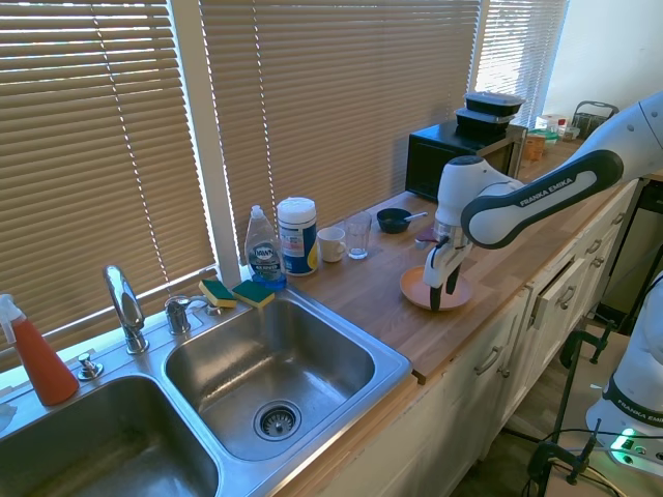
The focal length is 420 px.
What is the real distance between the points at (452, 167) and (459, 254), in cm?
21.6
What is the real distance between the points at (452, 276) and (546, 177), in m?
0.38
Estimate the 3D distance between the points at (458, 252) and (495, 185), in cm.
18.8
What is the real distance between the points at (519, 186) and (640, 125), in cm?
21.3
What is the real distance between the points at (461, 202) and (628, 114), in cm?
29.5
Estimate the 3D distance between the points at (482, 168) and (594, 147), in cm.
19.5
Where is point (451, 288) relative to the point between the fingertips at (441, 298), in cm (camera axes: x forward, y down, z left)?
2.0, -2.3, -2.8
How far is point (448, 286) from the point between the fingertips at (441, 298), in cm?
4.2
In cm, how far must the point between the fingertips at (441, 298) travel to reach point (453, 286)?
4.5
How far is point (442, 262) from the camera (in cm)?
85.6
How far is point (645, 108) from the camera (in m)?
0.62
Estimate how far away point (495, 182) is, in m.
0.80
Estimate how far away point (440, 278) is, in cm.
87.8
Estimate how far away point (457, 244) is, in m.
0.88
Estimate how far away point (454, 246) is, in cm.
88.9
